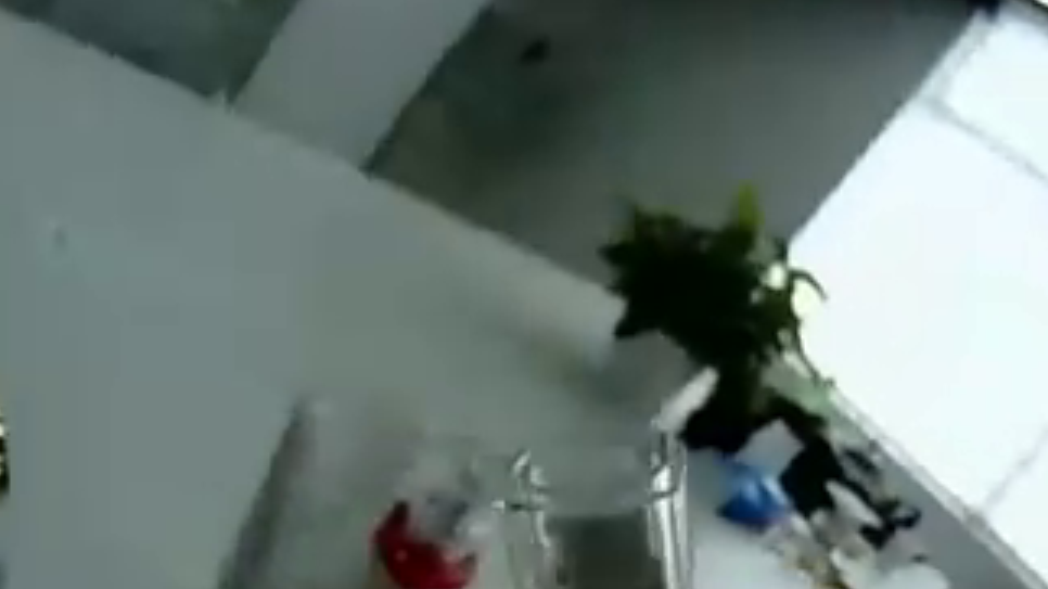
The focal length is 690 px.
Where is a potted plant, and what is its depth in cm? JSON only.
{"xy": [714, 287], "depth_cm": 99.5}
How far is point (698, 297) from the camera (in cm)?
98.8
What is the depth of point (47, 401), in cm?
29.7
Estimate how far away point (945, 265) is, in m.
2.151
